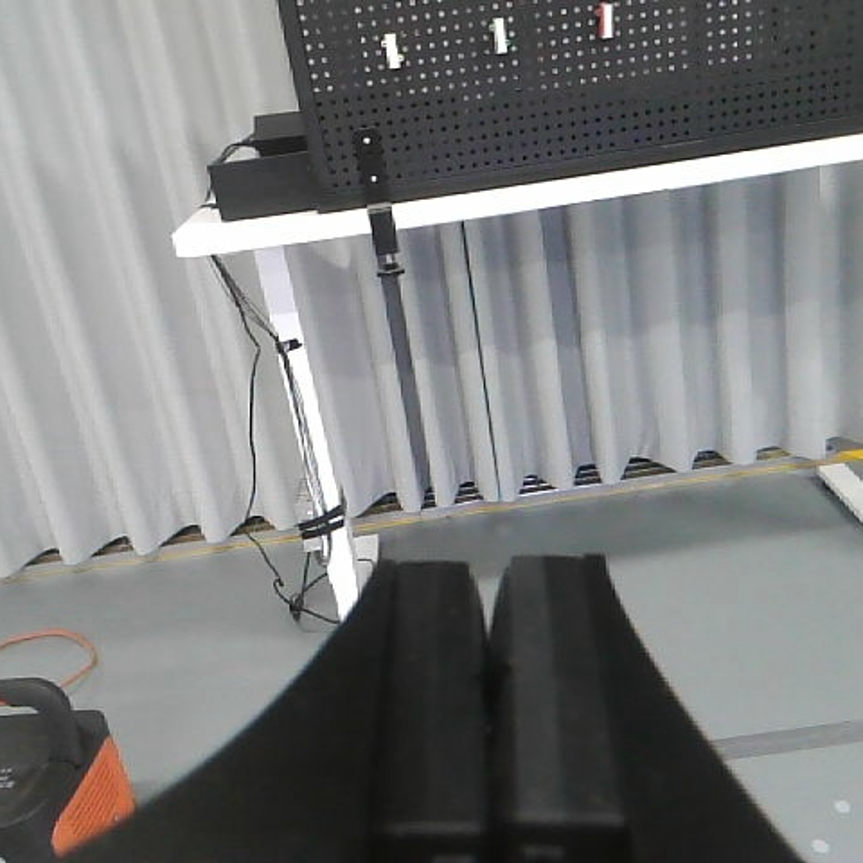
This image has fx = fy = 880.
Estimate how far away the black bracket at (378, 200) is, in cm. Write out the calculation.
Real span ≈ 17.5 cm
Endpoints: (366, 130), (392, 273)
Span in the image = sqrt((392 - 366)^2 + (273 - 130)^2) = 145 px
Depth = focal length * real span / span in the image = 880 * 17.5 / 145 = 106.2 cm
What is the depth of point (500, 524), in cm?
197.1
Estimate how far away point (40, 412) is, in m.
1.898
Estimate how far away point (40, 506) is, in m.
1.973
